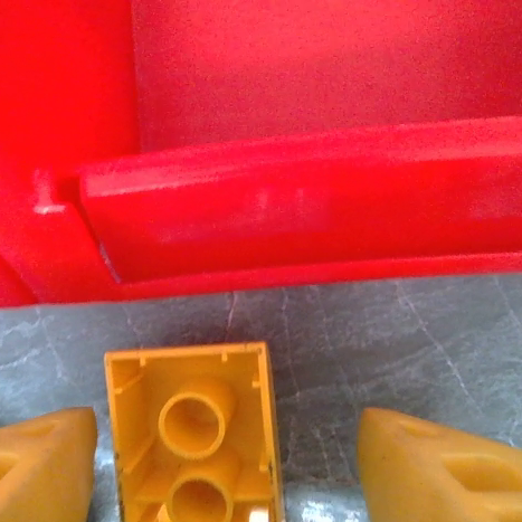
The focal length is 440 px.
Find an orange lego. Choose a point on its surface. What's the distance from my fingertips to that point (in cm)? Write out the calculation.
Where the fingertips would meet: at (228, 429), depth: about 9.3 cm
Orange lego: at (193, 421), depth: about 9.4 cm
Ahead = object depth - fingertip depth = 9.4 - 9.3 = 0.1 cm
Right of the fingertips: about -0.7 cm
Down from the fingertips: about -0.1 cm
Total distance = sqrt(ahead^2 + right^2 + down^2) = sqrt(0.1^2 + (-0.7)^2 + (-0.1)^2) = 0.7 cm
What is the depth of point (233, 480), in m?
0.088
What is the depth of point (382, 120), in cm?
9.8
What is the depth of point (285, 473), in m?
0.105
